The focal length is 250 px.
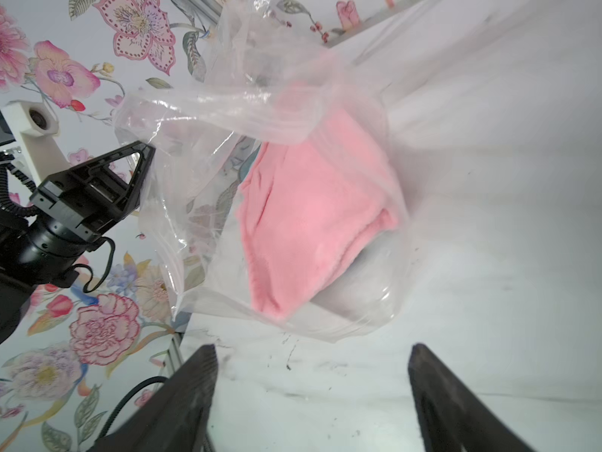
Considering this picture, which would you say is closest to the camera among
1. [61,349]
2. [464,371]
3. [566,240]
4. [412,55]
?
[566,240]

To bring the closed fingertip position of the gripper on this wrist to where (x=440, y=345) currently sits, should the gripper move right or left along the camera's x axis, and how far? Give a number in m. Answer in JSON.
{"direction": "right", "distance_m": 0.116}

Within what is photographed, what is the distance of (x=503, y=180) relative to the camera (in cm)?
21.2

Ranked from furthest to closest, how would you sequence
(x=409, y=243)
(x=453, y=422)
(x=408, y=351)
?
(x=409, y=243) > (x=408, y=351) > (x=453, y=422)

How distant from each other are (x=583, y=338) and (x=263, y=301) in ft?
0.911

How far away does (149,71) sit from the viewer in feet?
1.842

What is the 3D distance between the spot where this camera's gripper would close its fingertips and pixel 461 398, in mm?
49

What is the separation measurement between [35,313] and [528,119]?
0.835m

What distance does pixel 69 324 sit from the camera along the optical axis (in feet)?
1.862

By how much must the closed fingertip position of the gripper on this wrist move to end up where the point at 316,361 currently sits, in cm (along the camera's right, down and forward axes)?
(1.5, 10.6, 21.6)

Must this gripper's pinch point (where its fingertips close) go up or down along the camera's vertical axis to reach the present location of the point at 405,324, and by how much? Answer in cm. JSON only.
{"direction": "down", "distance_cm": 4.1}

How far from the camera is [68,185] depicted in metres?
0.261

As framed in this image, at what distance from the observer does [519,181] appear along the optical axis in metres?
0.203

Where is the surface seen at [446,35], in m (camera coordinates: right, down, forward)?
(0.181, -0.220, 0.297)

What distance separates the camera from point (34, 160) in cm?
25.8

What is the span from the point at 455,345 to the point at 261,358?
11.06 inches

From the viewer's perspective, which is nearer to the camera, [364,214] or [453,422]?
[453,422]

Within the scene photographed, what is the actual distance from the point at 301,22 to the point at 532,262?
1.942 feet

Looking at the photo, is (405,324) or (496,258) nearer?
(496,258)

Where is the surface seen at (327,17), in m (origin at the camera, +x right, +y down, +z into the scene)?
(0.055, -0.398, 0.501)

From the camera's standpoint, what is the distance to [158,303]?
0.660 metres

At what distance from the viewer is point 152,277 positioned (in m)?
0.642

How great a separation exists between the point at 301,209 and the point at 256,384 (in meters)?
0.253

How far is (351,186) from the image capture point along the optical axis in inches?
10.53

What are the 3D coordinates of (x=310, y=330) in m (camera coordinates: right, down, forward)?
(0.013, 0.126, 0.332)

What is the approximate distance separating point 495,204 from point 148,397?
802 millimetres

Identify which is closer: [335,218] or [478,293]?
[478,293]
